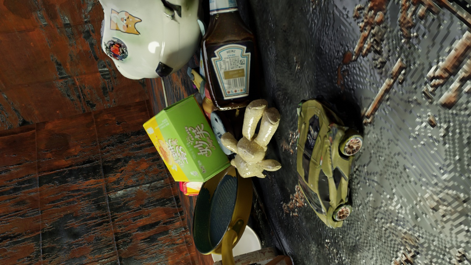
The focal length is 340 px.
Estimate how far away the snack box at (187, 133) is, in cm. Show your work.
Edge pixels: (166, 107), (208, 179)
Real span ≈ 17.8 cm
Apparent span = sqrt((208 - 166)^2 + (179 - 107)^2) = 83 px
Distance = focal length * real span / apparent span = 340 * 17.8 / 83 = 72.9 cm
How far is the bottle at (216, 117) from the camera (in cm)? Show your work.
Edge pixels: (203, 92), (230, 154)
Real span ≈ 13.5 cm
Apparent span = sqrt((230 - 203)^2 + (154 - 92)^2) = 68 px
Distance = focal length * real span / apparent span = 340 * 13.5 / 68 = 67.5 cm
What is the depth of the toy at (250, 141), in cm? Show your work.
Edge pixels: (260, 98), (259, 178)
Real span ≈ 12.2 cm
Apparent span = sqrt((260 - 259)^2 + (178 - 98)^2) = 80 px
Distance = focal length * real span / apparent span = 340 * 12.2 / 80 = 51.9 cm
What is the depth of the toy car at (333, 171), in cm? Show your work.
Edge pixels: (330, 109), (327, 226)
Real span ≈ 12.3 cm
Apparent span = sqrt((330 - 327)^2 + (226 - 109)^2) = 117 px
Distance = focal length * real span / apparent span = 340 * 12.3 / 117 = 35.7 cm
